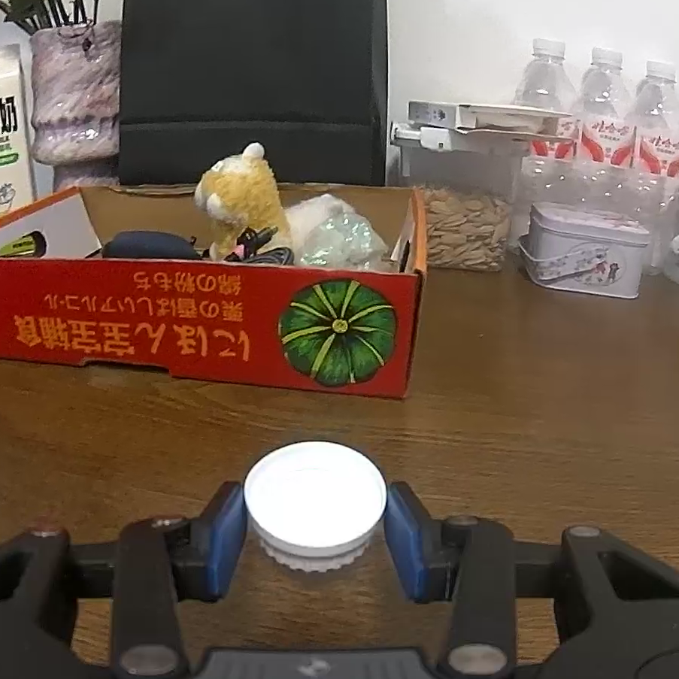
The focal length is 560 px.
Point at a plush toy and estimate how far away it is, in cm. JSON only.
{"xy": [236, 193], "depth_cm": 37.5}
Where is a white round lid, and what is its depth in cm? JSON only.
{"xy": [315, 498], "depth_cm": 13.9}
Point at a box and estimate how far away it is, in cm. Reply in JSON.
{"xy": [22, 288], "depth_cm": 29.4}
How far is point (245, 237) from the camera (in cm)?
36.5
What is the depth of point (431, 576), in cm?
9.5
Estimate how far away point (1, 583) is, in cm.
7.5
